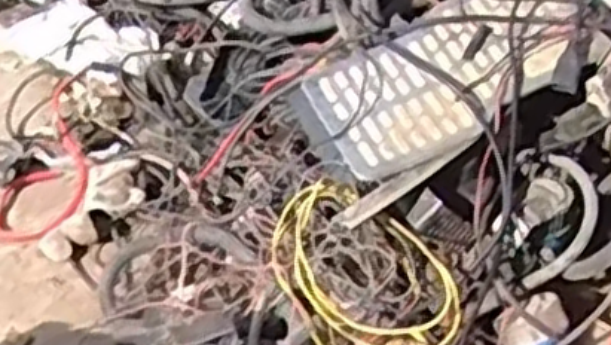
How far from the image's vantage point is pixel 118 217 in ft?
3.670

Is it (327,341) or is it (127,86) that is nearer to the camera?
(327,341)

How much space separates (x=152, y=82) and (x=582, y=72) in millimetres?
557

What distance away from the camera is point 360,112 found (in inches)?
37.34

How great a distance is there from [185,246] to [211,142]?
0.223 metres

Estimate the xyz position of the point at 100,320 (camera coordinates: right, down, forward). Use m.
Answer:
(-0.205, 0.147, 1.022)

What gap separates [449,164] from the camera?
93.5 cm

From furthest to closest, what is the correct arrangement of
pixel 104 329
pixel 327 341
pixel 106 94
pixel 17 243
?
pixel 106 94, pixel 17 243, pixel 104 329, pixel 327 341

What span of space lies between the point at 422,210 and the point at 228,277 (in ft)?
0.746

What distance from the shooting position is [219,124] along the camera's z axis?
1207 mm

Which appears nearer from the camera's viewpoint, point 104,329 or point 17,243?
point 104,329

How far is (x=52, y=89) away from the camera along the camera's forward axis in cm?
130.5

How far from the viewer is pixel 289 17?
3.934ft

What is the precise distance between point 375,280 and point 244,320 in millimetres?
142

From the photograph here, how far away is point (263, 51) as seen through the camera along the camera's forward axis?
3.946ft

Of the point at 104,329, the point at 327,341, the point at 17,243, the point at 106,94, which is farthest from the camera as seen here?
the point at 106,94

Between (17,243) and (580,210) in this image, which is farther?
(17,243)

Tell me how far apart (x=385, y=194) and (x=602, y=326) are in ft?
0.813

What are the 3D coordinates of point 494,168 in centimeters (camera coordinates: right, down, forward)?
(18.1, -0.3, 94.4)

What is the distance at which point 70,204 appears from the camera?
115.0 centimetres

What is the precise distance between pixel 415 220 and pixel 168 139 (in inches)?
15.75

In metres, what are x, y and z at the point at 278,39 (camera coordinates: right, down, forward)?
(-0.032, -0.162, 1.202)

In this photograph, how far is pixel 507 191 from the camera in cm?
93.1
